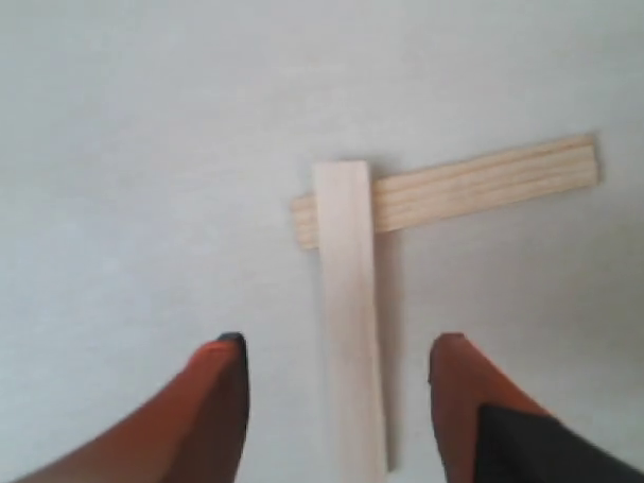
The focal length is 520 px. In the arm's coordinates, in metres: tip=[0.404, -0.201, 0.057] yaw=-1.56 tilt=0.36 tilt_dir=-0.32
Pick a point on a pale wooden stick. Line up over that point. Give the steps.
Pale wooden stick: pixel (342, 183)
Where the gripper would land: (315, 311)
Gap right in the image ~ 0.011 m
Gap up in the image ~ 0.049 m
Image right, in the arm's axes = (cos(yaw), sin(yaw)) = (cos(-1.56), sin(-1.56)) = (0.011, -1.000)
Image up, in the arm's axes = (-sin(yaw), cos(yaw)) = (1.000, 0.011)
Move = gap right * image right + gap up * image up = 0.011 * (0.011, -1.000) + 0.049 * (1.000, 0.011) = (0.049, -0.010) m
Goal = tip + move = (0.404, -0.201) + (0.049, -0.010) = (0.453, -0.211) m
Distance to move = sqrt(0.049**2 + (-0.010)**2) = 0.050 m
Already lined up (within 0.02 m)? 0.050 >= 0.02, so no
